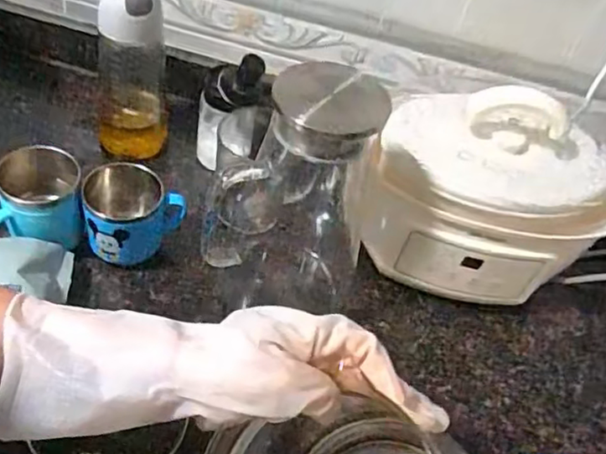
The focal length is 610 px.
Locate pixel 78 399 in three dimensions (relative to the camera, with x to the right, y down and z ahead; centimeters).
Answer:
(-12.5, 9.6, 31.4)

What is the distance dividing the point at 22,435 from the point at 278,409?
157 mm

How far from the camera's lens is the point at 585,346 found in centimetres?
65.7

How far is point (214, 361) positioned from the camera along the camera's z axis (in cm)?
32.7

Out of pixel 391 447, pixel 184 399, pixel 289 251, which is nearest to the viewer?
pixel 184 399

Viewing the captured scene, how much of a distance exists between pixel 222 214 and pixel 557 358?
37.4 cm

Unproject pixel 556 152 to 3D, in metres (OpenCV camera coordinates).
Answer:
(0.231, -0.062, 0.634)

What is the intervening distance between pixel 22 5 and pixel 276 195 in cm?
44.7

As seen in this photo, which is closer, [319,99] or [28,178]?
[319,99]

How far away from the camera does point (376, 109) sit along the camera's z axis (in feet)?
1.601

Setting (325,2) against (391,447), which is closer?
(391,447)

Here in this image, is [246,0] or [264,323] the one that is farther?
[246,0]

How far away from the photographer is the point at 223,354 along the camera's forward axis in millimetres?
329

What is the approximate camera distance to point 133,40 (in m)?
0.637

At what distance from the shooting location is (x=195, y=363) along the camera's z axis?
0.328m

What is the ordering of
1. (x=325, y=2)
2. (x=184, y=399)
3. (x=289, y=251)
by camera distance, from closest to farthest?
(x=184, y=399), (x=289, y=251), (x=325, y=2)

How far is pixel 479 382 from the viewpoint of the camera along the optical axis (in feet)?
2.030

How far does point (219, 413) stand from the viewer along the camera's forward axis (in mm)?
325

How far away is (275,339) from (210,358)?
3.8 cm

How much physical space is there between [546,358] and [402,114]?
0.285 m

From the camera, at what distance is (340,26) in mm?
753

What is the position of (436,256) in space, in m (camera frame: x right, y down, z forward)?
(0.125, 0.035, 0.624)

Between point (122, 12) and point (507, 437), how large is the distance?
55.6 cm
